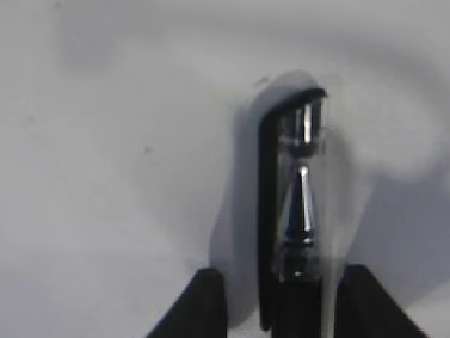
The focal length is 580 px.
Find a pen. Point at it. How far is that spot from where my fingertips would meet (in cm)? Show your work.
Where the fingertips would meet: pixel (275, 283), depth: about 12.1 cm
Pen: pixel (291, 135), depth: about 10.8 cm
Ahead = object depth - fingertip depth = 10.8 - 12.1 = -1.3 cm
Right of the fingertips: about 0.3 cm
Down from the fingertips: about -3.0 cm
Distance = sqrt(ahead^2 + right^2 + down^2) = sqrt((-1.3)^2 + 0.3^2 + (-3.0)^2) = 3.3 cm
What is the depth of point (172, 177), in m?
0.119
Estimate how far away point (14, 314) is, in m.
0.131
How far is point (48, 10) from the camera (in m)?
0.112
